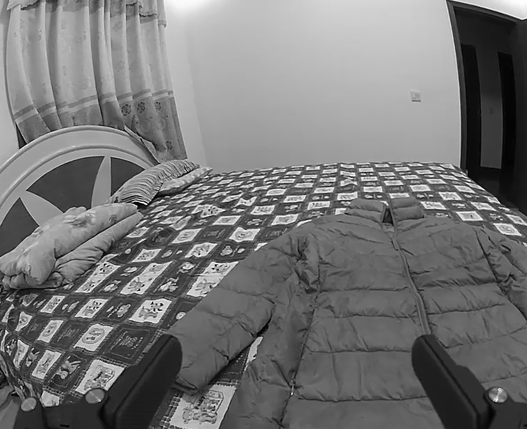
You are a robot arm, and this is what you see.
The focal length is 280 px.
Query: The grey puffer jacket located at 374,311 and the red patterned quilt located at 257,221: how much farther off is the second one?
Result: Roughly 51.7 centimetres.
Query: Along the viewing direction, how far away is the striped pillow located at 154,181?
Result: Roughly 149.3 centimetres.
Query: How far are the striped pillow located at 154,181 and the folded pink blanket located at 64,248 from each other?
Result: Roughly 83.4 centimetres.
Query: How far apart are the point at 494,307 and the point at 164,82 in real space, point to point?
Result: Roughly 233.5 centimetres.
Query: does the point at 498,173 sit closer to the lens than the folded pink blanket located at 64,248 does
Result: No.
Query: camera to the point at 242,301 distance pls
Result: Roughly 46.5 centimetres.
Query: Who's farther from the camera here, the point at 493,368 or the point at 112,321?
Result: The point at 112,321.
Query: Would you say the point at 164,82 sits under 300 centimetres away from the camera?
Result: Yes.
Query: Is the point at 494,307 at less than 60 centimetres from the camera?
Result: Yes.
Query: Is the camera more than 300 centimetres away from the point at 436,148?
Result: No.
